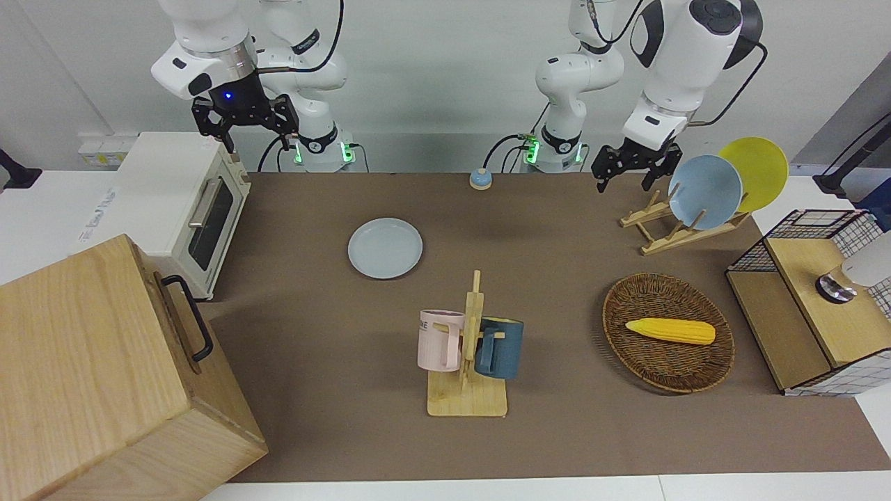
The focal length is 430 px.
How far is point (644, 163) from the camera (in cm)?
77.7
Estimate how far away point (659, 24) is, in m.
0.626
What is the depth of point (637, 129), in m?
0.657
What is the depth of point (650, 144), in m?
0.653
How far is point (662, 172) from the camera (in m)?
0.809
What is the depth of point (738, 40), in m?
0.639
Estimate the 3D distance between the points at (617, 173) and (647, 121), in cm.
14.0
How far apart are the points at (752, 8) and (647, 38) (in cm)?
15.5
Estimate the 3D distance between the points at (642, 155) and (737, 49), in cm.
19.6
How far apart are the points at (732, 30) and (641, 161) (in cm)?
25.0
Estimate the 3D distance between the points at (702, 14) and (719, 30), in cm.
3.0
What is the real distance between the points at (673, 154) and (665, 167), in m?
0.045
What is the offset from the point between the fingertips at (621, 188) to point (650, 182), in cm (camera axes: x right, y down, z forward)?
4.6, -0.9, -2.3
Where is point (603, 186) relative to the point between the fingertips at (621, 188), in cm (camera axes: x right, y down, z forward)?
-4.6, -0.1, -2.8
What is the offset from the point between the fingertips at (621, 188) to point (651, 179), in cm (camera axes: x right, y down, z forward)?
4.5, -1.4, -2.7
